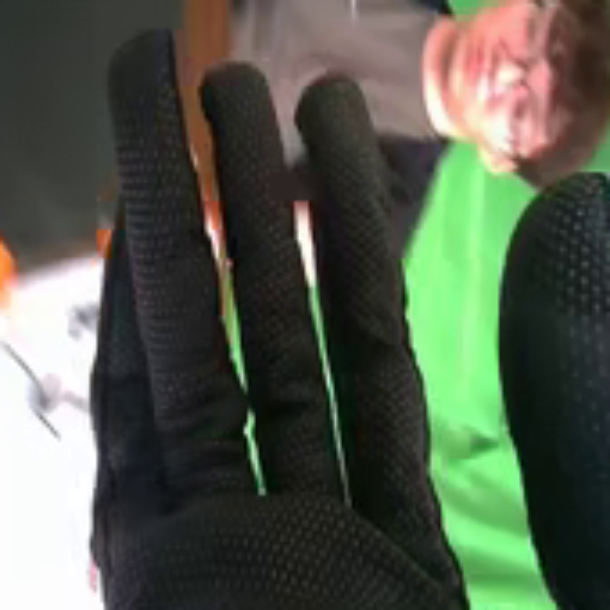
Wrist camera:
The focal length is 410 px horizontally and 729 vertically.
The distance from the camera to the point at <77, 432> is 23 cm.
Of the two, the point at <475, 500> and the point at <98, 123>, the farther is the point at <475, 500>.
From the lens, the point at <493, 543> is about 178 cm away.
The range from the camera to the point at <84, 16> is 22 cm.
